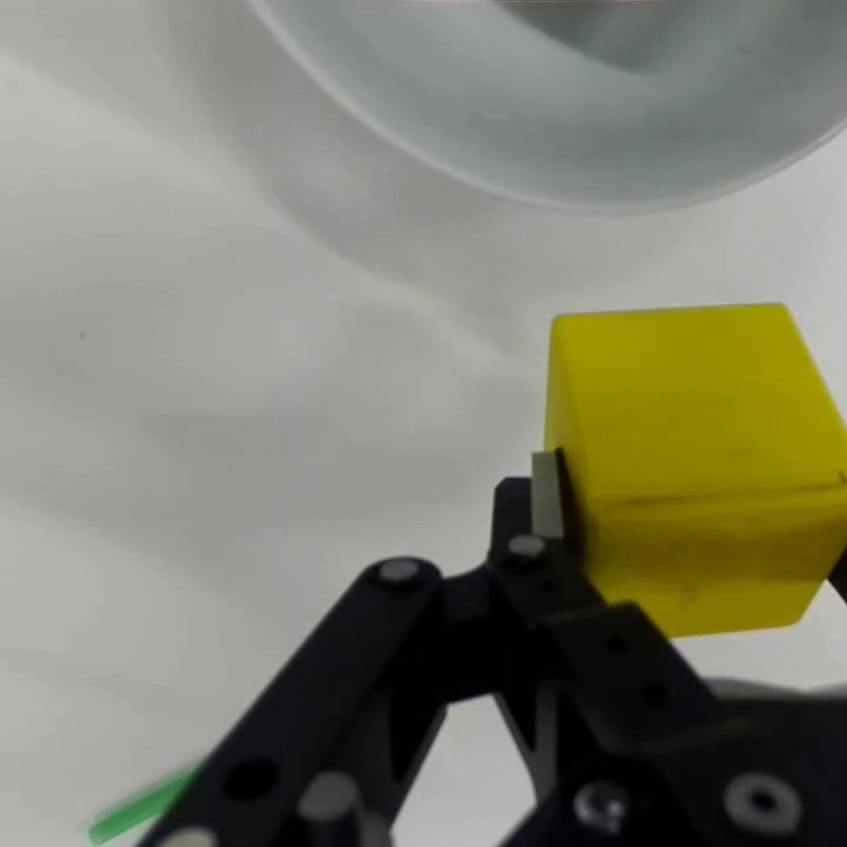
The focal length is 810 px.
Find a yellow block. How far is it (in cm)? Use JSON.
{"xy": [694, 425], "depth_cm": 14.8}
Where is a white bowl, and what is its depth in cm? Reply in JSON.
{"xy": [589, 104], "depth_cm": 21.2}
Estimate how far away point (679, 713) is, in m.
0.086
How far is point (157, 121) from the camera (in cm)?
20.9
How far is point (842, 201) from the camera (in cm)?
25.7
